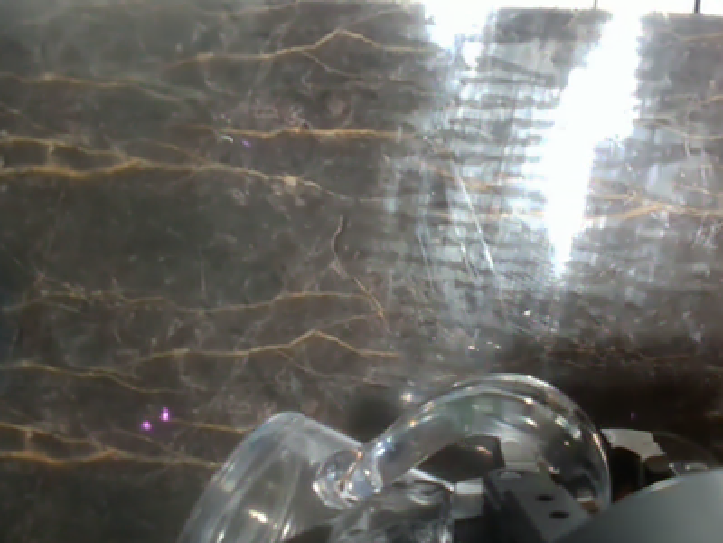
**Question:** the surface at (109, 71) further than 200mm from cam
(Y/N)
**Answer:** Y.

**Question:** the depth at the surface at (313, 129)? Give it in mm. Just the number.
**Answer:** 405

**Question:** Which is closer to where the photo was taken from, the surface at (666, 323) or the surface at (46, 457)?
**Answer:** surface at (666, 323)

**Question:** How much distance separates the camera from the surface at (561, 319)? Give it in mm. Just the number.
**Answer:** 378

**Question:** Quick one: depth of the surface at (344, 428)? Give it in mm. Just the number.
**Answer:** 403

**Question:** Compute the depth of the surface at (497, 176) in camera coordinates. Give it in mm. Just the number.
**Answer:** 384

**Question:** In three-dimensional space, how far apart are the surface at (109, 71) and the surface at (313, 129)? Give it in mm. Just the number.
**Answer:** 111

